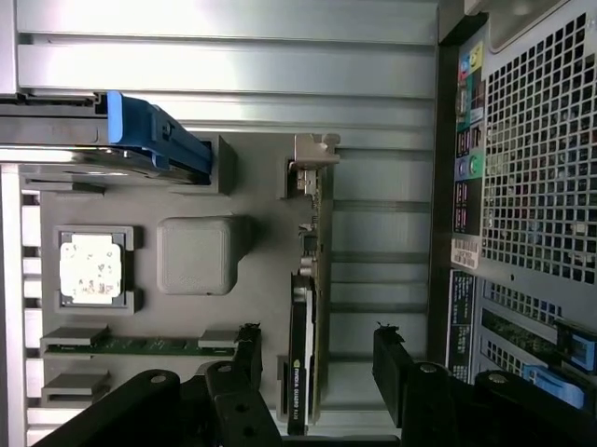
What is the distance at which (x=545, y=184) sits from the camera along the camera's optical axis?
0.171m

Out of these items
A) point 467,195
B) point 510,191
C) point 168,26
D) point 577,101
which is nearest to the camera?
point 577,101

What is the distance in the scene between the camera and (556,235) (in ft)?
0.534

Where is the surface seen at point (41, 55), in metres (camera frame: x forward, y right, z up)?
(0.272, -0.192, 0.130)

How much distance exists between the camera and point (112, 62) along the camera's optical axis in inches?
10.75

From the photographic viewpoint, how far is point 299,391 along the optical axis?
209 millimetres

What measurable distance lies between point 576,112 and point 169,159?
178 mm

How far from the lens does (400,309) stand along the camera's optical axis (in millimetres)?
286

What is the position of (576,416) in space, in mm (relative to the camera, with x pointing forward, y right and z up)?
(79, 61, -41)

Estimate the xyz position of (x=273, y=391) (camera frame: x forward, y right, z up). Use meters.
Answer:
(0.283, -0.018, -0.127)

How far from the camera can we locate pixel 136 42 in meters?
0.272

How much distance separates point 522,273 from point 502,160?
64 mm

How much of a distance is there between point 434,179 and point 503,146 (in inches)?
2.50

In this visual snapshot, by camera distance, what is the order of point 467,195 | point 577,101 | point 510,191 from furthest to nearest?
point 467,195 > point 510,191 > point 577,101

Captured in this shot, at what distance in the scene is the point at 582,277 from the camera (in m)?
0.148

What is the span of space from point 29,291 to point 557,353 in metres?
0.346

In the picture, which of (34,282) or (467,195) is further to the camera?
(34,282)

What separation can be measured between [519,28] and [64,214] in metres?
0.317

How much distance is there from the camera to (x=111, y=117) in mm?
114

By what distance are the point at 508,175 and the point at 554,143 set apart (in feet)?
0.110

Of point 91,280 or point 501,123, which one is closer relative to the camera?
point 501,123

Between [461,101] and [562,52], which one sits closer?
[562,52]

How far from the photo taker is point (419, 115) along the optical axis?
0.907 ft
